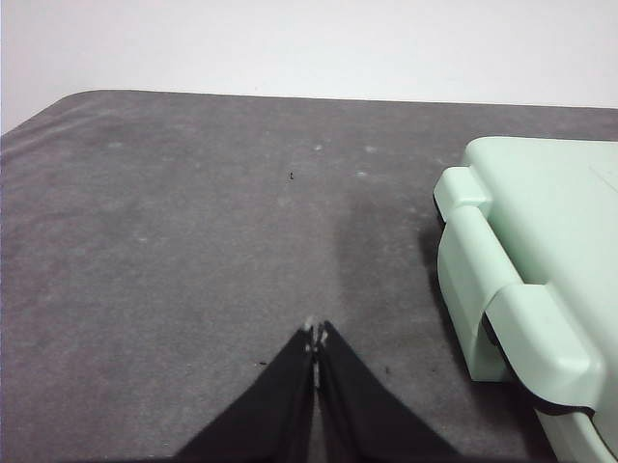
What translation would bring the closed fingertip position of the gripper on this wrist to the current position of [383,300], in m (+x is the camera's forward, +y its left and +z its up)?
(0.181, -0.046, -0.018)

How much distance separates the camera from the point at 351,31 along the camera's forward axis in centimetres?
63.7

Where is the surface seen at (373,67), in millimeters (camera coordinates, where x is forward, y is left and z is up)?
(665, -86, 250)

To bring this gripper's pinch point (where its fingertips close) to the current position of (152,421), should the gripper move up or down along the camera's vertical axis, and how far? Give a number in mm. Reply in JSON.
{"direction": "down", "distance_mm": 67}

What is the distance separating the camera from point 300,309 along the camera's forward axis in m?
0.295

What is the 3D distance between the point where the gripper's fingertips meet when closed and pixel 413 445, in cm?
5.7

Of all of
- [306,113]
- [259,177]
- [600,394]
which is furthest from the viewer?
[306,113]

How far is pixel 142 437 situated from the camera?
0.216 m

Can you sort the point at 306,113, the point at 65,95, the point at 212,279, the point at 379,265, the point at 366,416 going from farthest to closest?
the point at 65,95, the point at 306,113, the point at 379,265, the point at 212,279, the point at 366,416

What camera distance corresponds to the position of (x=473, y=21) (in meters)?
0.633

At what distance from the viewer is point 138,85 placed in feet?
2.214

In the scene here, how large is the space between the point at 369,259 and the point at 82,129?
0.410 metres

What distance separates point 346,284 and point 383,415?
0.795 ft

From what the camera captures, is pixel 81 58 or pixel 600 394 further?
pixel 81 58

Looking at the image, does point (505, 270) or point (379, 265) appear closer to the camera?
point (505, 270)

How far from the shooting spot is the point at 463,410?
235 mm

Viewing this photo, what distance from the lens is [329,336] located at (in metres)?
0.109

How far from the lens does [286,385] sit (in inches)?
3.40

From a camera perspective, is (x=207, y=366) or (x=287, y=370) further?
(x=207, y=366)

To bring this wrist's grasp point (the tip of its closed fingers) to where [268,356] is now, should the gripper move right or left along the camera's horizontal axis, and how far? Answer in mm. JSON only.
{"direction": "left", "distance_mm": 29}

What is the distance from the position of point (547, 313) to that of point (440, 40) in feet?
1.850

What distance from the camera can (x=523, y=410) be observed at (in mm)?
236

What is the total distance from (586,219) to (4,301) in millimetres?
358

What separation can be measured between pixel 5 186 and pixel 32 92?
1.133ft

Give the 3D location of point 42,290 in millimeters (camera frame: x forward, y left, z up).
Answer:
(300, 186, -40)

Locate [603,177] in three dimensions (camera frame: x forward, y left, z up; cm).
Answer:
(27.7, -18.1, 3.5)

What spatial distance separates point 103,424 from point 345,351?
7.10 inches
